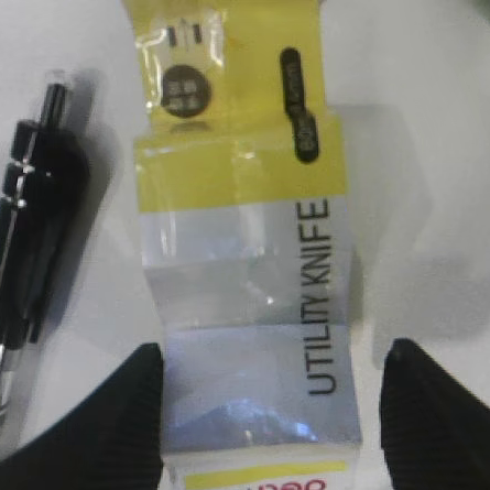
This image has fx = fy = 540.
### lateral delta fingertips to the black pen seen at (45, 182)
Left: 4.6 centimetres.

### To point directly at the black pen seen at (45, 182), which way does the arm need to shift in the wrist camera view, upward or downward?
Up.

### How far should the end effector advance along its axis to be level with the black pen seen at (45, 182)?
Approximately 0.8 centimetres.

